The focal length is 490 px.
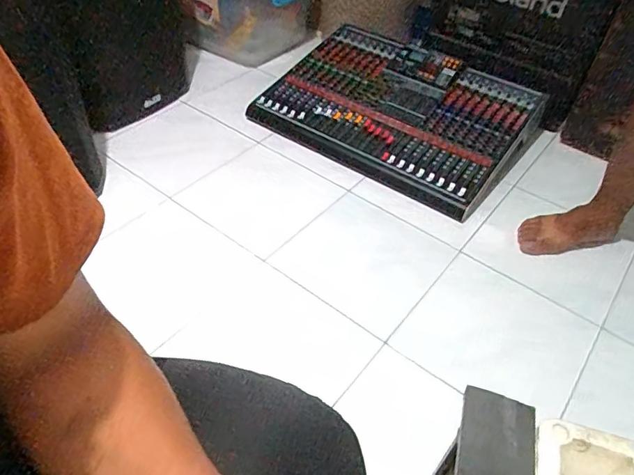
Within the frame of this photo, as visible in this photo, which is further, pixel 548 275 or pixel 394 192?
pixel 394 192

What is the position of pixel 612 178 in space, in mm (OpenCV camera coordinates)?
(814, -162, 1338)

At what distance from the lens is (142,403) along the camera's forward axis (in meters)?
0.356

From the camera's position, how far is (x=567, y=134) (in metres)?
1.481

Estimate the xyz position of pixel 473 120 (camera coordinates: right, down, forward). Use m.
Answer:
(0.435, -0.325, 1.352)

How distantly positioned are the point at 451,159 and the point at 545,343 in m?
0.511

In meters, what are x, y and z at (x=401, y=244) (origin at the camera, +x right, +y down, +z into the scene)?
(0.190, 0.015, 1.090)

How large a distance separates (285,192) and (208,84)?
585mm

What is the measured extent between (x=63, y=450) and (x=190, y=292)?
72.8cm

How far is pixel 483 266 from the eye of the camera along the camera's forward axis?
107.3cm

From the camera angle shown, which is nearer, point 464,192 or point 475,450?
point 475,450

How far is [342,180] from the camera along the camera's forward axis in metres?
1.235

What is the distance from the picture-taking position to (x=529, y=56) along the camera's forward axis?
1613mm

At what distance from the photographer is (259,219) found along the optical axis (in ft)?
3.976

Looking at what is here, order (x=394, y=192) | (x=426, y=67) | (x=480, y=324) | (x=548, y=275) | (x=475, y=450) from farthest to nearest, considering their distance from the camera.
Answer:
(x=426, y=67) → (x=394, y=192) → (x=548, y=275) → (x=480, y=324) → (x=475, y=450)

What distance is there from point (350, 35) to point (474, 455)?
145.0 cm

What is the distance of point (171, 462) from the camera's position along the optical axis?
0.350m

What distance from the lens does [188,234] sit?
108.3cm

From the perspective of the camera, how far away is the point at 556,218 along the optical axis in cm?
117.2

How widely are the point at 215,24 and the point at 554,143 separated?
46.04 inches

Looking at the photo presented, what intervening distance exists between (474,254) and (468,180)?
20.8 centimetres

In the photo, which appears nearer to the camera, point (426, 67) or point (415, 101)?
point (415, 101)

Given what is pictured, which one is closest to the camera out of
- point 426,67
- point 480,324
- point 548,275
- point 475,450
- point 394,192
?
point 475,450
